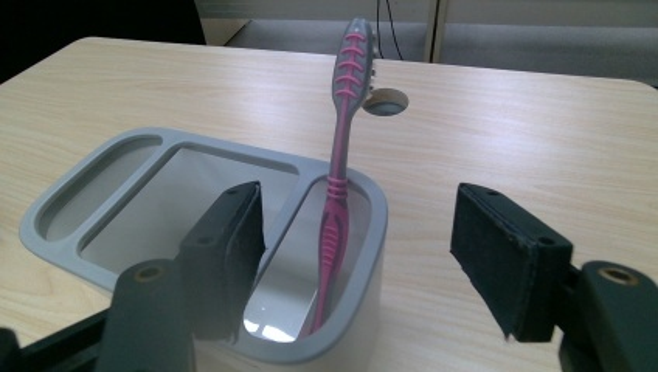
Quick one: depth of the pink toothbrush at column 339, row 186? Use a full sentence.
The depth of the pink toothbrush at column 339, row 186 is 13.2 centimetres.

Can you measure the pink toothbrush at column 339, row 186 to the spot at column 34, row 157? Use a full sentence.
The distance of the pink toothbrush at column 339, row 186 from the spot at column 34, row 157 is about 39.7 centimetres.

Could you figure out which of the spot at column 286, row 165 and the spot at column 492, row 24 is farther away? Use a full sentence.
Of the spot at column 286, row 165 and the spot at column 492, row 24, the one farther from the camera is the spot at column 492, row 24.

How far away from the viewer does the spot at column 531, row 287 sit? Use a full sentence.
The spot at column 531, row 287 is at a depth of 6.7 centimetres.

how far is the spot at column 244, row 334 from the spot at column 207, row 134 in real life
Use a full sentence.
Going straight from the spot at column 207, row 134 to the spot at column 244, row 334 covers 30.1 centimetres.

What distance separates the spot at column 207, row 134 from the camera? Use a full sentence.
The range from the camera to the spot at column 207, row 134 is 35.3 centimetres.

